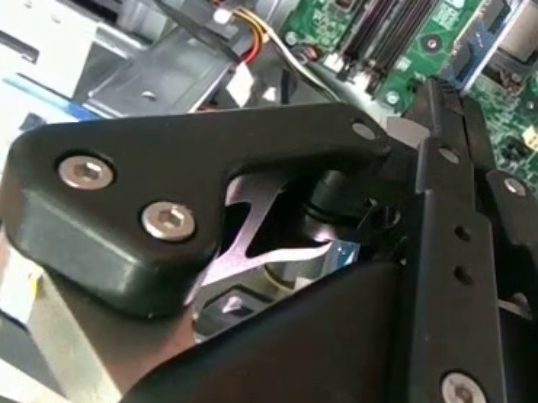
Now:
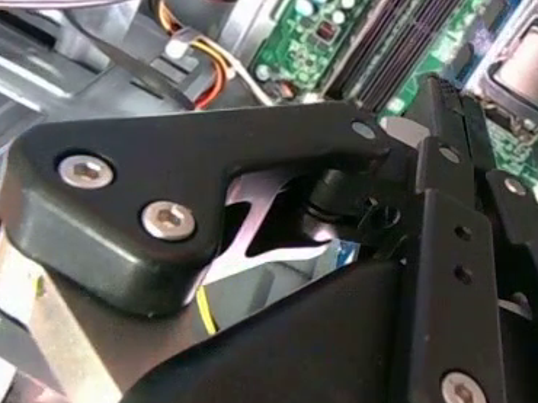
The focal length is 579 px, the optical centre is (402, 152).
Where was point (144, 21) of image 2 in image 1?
out of view
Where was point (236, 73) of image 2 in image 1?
[270, 38]
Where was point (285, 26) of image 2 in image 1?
out of view
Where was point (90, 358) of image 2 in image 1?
on the gripper
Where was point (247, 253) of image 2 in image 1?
on the gripper
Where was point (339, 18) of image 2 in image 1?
out of view
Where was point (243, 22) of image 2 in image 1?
out of view
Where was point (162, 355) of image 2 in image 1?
on the gripper
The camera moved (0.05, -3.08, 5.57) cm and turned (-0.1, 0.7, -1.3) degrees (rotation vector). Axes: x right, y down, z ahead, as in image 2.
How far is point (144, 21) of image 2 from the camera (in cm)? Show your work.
In image 1: out of view, so can't triangulate
Depth: about 26.1 cm
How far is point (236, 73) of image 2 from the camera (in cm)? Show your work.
In image 1: (270, 38)
Lens distortion: small
Without the rotation = (270, 38) rotated by (0.1, -0.7, 1.3) degrees = (265, 34)
Parallax in y = 34 - 73 = -39 px
Pixels from centre = 34 - 152 = -118 px
Depth = (focal length * move down - pixels from centre * move ahead) / parallax = (579 * (-3.08) - (-118) * 5.57) / (-39) = (-1783.32 - (-657.26)) / (-39) = -1126.06 / (-39) = 28.9 cm
